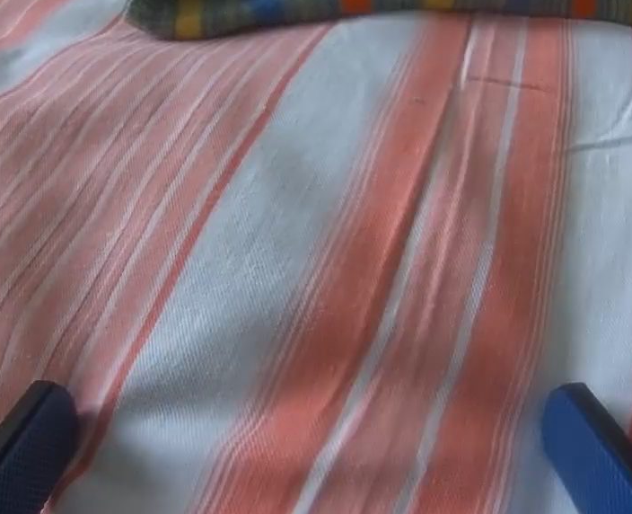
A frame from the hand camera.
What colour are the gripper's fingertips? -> The gripper's fingertips are blue.
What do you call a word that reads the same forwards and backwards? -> A word that reads the same both ways is called a palindrome.
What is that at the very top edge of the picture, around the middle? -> It's a piece of dark checked fabric with patches of yellow, blue and orange.
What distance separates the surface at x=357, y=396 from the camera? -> 9.7 cm
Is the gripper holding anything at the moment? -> No, nothing between its fingers
